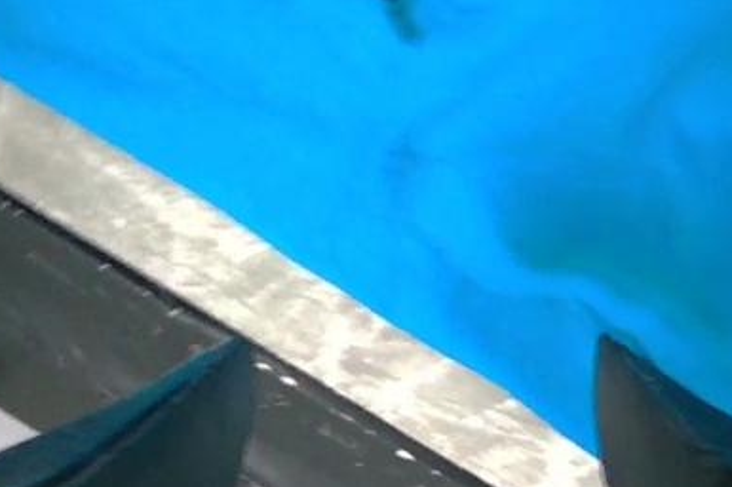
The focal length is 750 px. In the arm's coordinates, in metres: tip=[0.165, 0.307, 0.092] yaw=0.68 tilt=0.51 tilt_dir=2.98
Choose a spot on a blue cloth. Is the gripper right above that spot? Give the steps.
Blue cloth: pixel (670, 82)
Spot straight below the gripper: (523, 208)
Offset right in the picture ≈ 0.035 m
Offset up in the picture ≈ 0.039 m
Picture right, in the arm's axes = (cos(yaw), sin(yaw)) = (cos(0.68), sin(0.68)) = (0.778, 0.629)
Picture up, in the arm's axes = (-sin(yaw), cos(yaw)) = (-0.629, 0.778)
Move = offset right × picture right + offset up × picture up = 0.035 × (0.778, 0.629) + 0.039 × (-0.629, 0.778) = (0.003, 0.052) m
New position = tip + move = (0.165, 0.307) + (0.003, 0.052) = (0.168, 0.359) m
Length of the move = √(0.003² + 0.052²) = 0.052 m
Lined up (within 0.02 m)? 0.052 ≥ 0.02, so no
